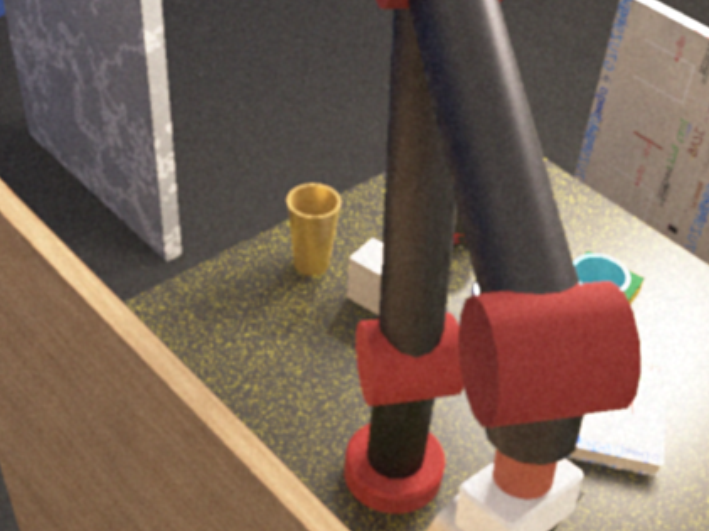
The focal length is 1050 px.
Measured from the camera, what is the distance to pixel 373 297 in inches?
54.93

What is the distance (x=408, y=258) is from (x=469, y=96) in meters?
0.255

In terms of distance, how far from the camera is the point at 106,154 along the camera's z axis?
2.838 metres

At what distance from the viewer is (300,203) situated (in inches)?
56.44

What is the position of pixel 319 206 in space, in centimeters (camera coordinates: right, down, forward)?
(-4.8, -8.0, 144.3)

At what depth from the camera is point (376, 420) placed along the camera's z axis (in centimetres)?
112.2

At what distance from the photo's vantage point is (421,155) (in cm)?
91.6

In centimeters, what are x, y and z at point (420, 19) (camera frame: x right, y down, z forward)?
(5.0, -18.6, 80.4)

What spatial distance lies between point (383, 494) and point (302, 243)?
0.400 m

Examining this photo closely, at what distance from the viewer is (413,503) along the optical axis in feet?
3.814

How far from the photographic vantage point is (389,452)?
1.137 metres

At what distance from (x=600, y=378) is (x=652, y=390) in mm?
695

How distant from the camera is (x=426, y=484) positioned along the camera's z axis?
3.820ft
